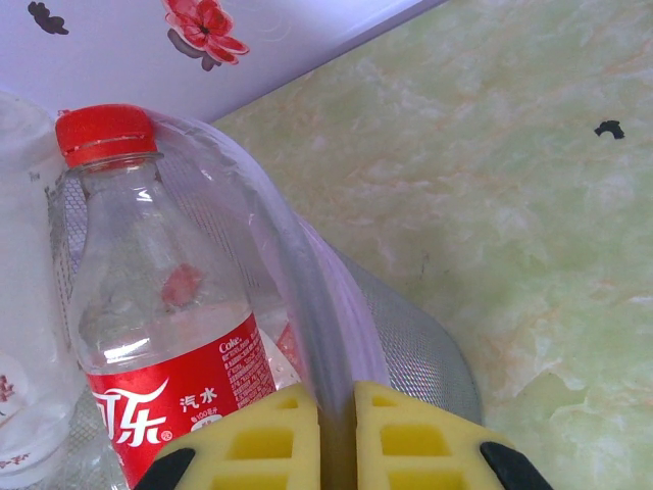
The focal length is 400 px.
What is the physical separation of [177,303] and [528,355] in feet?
0.91

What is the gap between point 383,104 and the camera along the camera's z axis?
0.45m

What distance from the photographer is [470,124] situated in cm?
39.1

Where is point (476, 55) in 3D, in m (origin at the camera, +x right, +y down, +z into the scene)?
(0.153, -0.197, 0.410)

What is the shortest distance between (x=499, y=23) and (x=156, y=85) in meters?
0.45

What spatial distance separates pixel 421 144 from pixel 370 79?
0.12 meters

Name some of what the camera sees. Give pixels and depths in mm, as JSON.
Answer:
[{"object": "lilac wall", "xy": [296, 39], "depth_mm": 508}, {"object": "red-labelled bottle", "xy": [154, 307], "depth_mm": 137}]

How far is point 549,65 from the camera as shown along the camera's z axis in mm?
367

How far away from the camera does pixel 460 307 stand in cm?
34.6

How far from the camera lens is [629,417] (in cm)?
26.9

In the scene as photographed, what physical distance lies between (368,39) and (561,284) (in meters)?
0.37

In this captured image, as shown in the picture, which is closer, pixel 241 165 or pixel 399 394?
pixel 399 394

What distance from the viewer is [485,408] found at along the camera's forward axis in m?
0.31

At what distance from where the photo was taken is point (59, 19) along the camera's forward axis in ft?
1.52

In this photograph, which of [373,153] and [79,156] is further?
[373,153]

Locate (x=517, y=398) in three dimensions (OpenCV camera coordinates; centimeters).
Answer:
(14.6, 11.8, 30.4)

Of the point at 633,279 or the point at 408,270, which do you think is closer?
the point at 633,279

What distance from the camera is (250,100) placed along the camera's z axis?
23.54 inches
